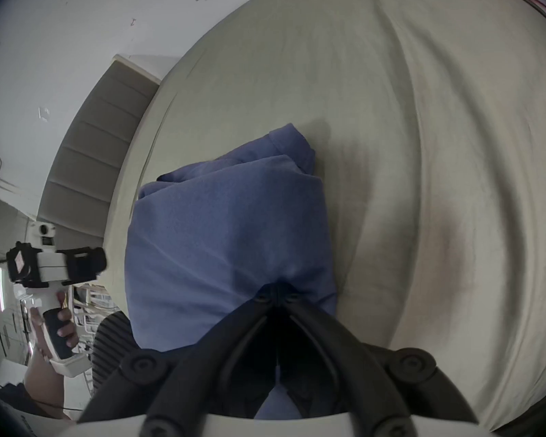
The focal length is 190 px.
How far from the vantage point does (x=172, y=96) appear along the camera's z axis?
432 mm

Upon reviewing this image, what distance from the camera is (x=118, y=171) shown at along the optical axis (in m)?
0.70

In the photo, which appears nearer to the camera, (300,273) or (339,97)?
(300,273)

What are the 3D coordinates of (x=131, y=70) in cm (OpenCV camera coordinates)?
(-84.8, -85.0, 70.2)

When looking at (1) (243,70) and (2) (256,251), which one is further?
(1) (243,70)

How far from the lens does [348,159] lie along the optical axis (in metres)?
0.11

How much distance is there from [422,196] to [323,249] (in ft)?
0.20

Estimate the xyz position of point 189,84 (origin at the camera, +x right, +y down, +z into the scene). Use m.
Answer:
(-0.201, -0.315, 0.359)

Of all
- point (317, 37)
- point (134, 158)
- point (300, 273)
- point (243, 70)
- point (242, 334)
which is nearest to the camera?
point (242, 334)

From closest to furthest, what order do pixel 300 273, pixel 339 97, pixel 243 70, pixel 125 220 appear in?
1. pixel 300 273
2. pixel 339 97
3. pixel 243 70
4. pixel 125 220

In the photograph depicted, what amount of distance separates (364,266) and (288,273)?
0.138ft

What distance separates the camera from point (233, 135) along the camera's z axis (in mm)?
181

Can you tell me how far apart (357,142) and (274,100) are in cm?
9.7

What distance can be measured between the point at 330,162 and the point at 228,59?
318 mm

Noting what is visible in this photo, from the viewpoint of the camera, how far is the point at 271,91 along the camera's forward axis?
0.17m

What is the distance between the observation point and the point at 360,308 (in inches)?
3.69

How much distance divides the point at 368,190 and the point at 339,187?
0.02 metres

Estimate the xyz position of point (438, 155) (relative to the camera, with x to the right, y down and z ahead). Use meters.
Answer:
(0.091, -0.033, 0.076)

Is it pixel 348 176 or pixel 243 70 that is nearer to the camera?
pixel 348 176

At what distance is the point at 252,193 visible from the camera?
10.1cm

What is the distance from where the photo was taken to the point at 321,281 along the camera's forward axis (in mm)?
101

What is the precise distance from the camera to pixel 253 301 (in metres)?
0.09

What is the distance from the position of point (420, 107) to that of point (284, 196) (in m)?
0.10
